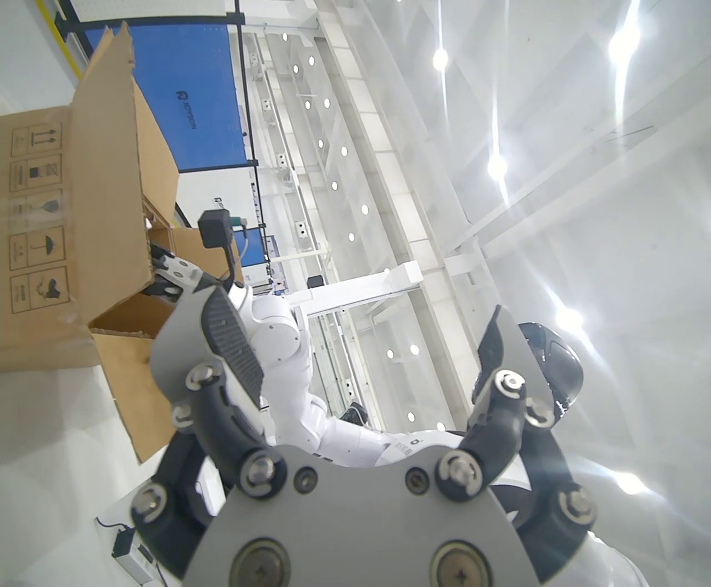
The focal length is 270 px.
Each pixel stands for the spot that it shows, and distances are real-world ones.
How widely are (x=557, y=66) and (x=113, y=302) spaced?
5.442m

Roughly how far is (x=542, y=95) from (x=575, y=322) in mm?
3494

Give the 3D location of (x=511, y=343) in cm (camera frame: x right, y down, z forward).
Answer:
(5.5, 1.9, 9.8)

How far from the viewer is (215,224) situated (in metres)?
0.306

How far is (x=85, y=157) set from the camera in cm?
20.6

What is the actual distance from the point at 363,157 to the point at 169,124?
15.555 ft

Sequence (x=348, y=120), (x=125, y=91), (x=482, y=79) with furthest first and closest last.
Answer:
(x=348, y=120), (x=482, y=79), (x=125, y=91)

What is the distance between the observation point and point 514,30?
3.724 meters

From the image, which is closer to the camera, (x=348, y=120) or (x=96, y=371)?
(x=96, y=371)

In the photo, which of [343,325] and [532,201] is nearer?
[532,201]

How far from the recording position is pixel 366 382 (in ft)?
23.215

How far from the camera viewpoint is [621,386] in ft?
12.139

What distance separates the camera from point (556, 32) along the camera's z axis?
10.858 ft

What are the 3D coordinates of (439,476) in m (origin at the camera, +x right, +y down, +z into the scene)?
(0.016, 0.039, 0.056)

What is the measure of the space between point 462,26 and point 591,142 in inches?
118.20

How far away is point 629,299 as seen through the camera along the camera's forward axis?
3.470m

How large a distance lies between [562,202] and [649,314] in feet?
6.463

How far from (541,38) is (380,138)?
3259 millimetres

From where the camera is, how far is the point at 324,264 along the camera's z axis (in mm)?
7231

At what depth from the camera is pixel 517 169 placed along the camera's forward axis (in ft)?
13.917

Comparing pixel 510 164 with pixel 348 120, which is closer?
pixel 510 164

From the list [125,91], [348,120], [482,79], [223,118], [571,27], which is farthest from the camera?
[348,120]

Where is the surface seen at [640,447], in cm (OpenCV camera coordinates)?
(417.6, 232.6, 356.7)
